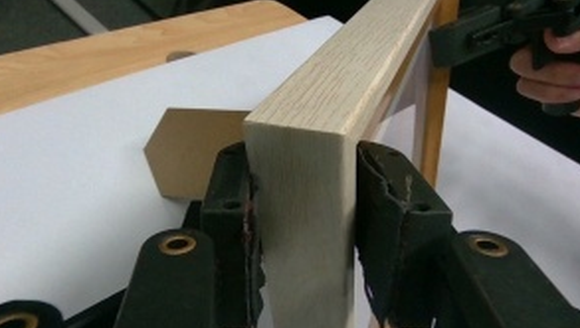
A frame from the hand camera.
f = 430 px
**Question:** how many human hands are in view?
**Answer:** There's one hand, at the right edge.

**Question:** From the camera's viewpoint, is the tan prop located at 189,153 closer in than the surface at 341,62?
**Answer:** No.

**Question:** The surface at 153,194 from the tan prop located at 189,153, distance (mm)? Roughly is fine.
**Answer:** Roughly 43 millimetres.

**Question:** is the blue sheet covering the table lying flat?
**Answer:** the sheet is white, not blue

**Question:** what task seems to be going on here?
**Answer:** gripping a wooden frame

